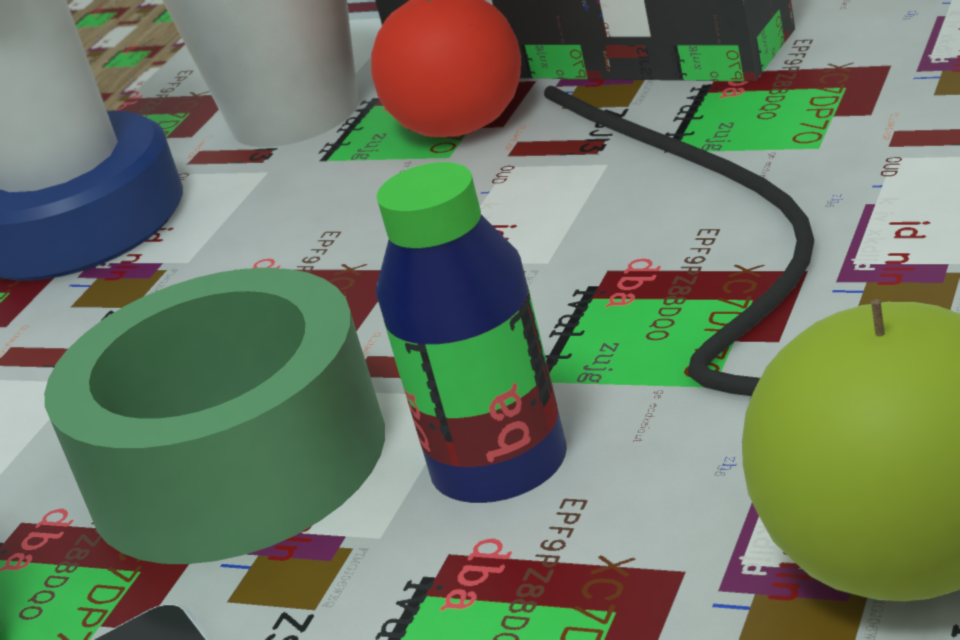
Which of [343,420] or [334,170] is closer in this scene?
[343,420]

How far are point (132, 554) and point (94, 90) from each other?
0.27 meters

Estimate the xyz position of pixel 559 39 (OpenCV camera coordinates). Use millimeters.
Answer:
(37, -130, 849)

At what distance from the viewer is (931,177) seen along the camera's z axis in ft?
2.33

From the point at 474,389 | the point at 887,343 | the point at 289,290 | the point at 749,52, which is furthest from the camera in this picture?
the point at 749,52

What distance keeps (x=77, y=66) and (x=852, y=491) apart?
44.5 cm

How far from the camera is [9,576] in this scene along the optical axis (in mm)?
621

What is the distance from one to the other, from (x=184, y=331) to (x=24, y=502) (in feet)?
0.27

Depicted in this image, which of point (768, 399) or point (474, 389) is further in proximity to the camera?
point (474, 389)

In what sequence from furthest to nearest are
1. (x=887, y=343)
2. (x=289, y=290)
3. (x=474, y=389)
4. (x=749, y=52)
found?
(x=749, y=52)
(x=289, y=290)
(x=474, y=389)
(x=887, y=343)

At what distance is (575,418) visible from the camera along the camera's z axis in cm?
62.5

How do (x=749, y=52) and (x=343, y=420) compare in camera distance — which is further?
(x=749, y=52)

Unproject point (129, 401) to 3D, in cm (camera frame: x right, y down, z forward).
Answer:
(-12.4, 2.9, 65.3)

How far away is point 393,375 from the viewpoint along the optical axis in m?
0.67

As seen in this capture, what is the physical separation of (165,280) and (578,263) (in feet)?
0.60

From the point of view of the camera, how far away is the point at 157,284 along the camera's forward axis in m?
0.78

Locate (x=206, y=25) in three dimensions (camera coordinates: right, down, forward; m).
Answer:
(-0.124, -0.133, 0.830)

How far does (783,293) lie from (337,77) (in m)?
0.29

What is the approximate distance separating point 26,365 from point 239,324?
128mm

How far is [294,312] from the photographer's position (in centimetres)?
64.1

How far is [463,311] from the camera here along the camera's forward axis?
0.56m

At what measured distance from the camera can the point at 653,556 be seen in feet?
1.82

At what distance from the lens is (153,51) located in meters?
3.28
